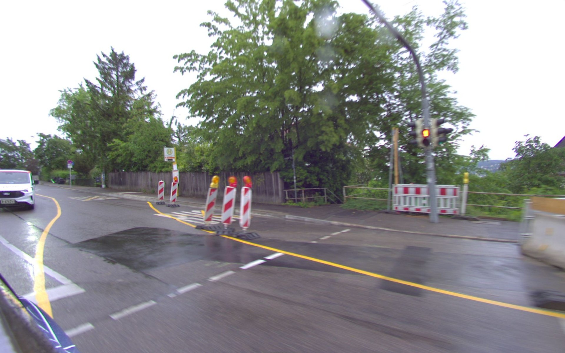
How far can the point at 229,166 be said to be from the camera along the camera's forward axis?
679 inches

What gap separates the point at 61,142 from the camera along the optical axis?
51955 millimetres

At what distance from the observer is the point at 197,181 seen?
1951 cm

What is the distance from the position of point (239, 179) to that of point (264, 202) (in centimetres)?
230

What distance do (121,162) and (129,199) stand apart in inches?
287

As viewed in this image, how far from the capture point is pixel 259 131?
44.9ft

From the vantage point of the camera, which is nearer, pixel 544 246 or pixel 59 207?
pixel 544 246

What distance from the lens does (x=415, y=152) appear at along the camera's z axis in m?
13.2

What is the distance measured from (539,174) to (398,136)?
25.7 metres

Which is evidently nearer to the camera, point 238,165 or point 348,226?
point 348,226

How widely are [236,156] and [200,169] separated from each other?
4389 millimetres

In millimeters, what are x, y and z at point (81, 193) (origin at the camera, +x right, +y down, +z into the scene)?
(-16920, 1516, 25235)

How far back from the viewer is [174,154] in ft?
66.9

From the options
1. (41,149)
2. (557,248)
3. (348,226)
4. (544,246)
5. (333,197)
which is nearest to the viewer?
(557,248)

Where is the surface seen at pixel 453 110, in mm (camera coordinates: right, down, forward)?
(6954, -2511, 11659)

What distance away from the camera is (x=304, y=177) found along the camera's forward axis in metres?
14.4

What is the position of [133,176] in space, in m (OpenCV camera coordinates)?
(-12.97, 0.11, 26.31)

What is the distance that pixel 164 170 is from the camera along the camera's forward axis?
2198 centimetres

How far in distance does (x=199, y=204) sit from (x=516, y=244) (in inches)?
510

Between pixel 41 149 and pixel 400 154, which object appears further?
pixel 41 149

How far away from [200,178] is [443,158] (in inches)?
546

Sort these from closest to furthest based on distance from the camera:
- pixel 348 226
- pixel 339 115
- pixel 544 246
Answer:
pixel 544 246, pixel 348 226, pixel 339 115

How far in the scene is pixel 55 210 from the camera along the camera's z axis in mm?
14117
